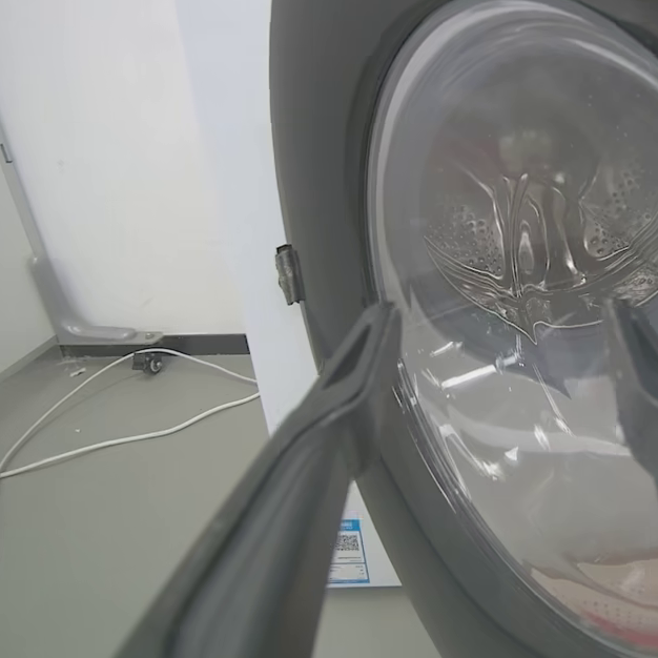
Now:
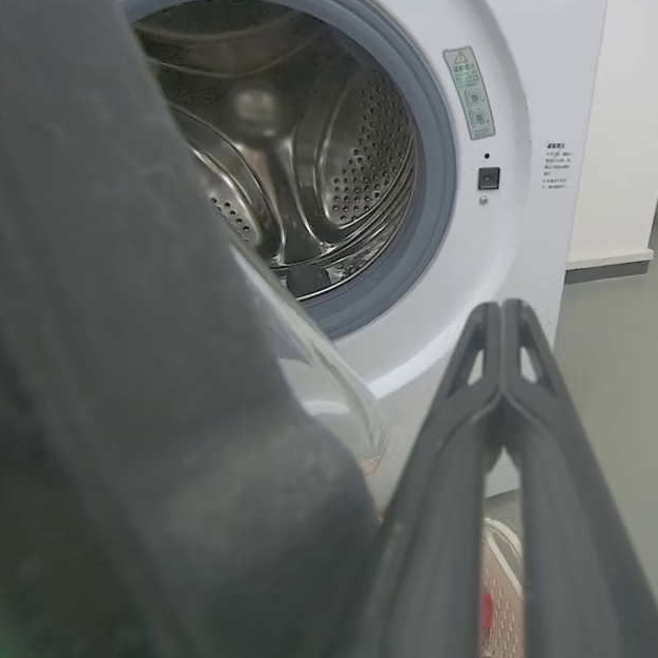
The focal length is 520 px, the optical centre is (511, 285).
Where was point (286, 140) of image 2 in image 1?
[558, 173]
